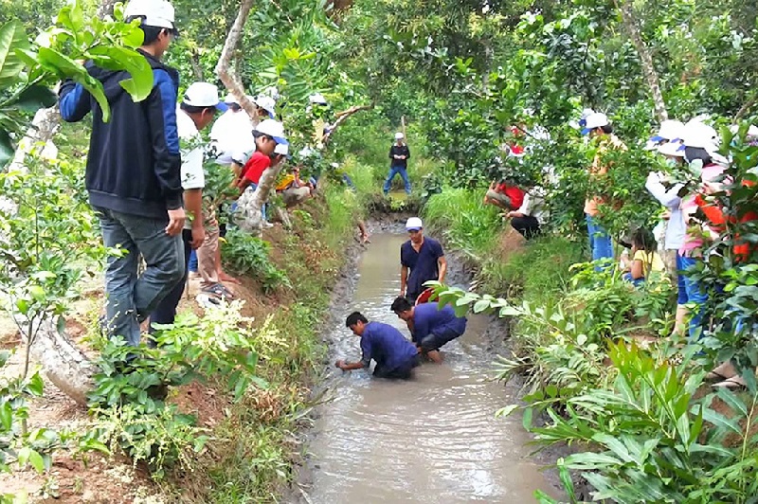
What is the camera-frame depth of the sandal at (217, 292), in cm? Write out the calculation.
Opposite edges: (200, 285), (234, 296)
Physical span parallel to the image plane ≈ 26.7 cm
Span in the image = √((234 - 200)² + (296 - 285)²) = 36 px
Focal length ≈ 750 px
Depth = focal length · physical span / span in the image = 750 · 26.7 / 36 = 556.2 cm
